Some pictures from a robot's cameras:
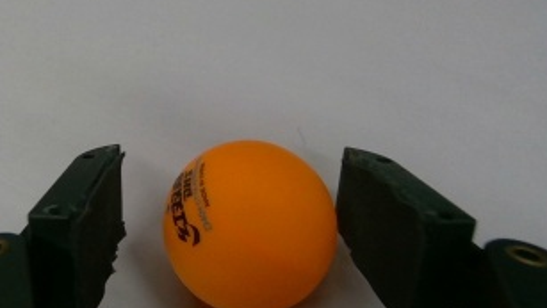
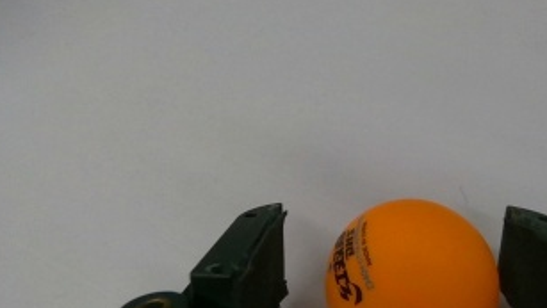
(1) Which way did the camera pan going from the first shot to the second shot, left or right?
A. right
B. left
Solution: B
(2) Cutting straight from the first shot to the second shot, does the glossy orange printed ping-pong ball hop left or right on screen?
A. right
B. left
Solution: A
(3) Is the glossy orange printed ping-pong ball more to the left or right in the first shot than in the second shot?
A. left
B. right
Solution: A
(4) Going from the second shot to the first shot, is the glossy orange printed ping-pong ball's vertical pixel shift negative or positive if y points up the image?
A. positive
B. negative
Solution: A
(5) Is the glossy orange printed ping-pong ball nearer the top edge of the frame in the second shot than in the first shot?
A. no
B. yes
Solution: A
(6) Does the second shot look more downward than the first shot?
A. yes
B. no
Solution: B
